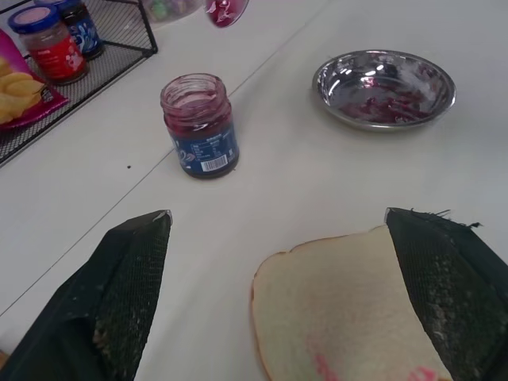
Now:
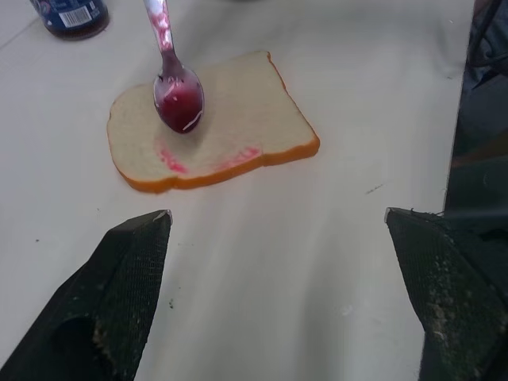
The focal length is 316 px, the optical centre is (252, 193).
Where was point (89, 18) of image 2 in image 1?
[225, 163]
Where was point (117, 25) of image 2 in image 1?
[247, 163]
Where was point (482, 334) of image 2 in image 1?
on the gripper
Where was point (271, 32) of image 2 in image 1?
[413, 187]
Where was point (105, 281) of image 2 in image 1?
on the gripper
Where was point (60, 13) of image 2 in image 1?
[202, 162]
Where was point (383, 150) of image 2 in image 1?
out of view
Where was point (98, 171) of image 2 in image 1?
[241, 360]
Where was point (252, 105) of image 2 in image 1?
hidden
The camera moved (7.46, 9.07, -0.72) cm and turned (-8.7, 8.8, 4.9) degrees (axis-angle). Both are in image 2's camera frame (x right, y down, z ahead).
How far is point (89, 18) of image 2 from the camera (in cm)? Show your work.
Match in image 1: (225, 163)
Lens distortion: small
With the camera's turn undone = (225, 163) rotated by (8.7, -8.8, -4.9) degrees = (169, 117)
Shift in y = 117 - 18 = 99 px
Pixels from centre = 117 - 193 = -76 px
Depth = (focal length × move down - pixels from centre × move ahead) / shift = (316 × 9.07 - (-76) × (-0.72)) / 99 = (2866.12 - 54.72) / 99 = 2811.4 / 99 = 28.4 cm
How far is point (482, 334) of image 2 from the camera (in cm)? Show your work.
Match in image 1: it moves with the camera, so can't triangulate
Depth ≈ 6.0 cm
